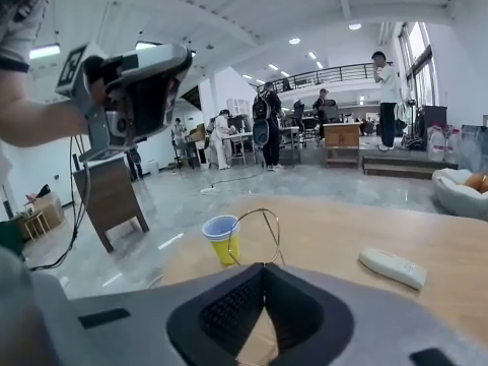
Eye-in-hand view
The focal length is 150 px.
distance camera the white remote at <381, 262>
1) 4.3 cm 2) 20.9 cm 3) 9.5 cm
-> 2) 20.9 cm
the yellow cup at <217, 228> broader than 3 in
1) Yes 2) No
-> 2) No
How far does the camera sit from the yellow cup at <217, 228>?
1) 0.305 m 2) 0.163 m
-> 1) 0.305 m
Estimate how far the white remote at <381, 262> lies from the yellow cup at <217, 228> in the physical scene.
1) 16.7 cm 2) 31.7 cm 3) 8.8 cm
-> 2) 31.7 cm
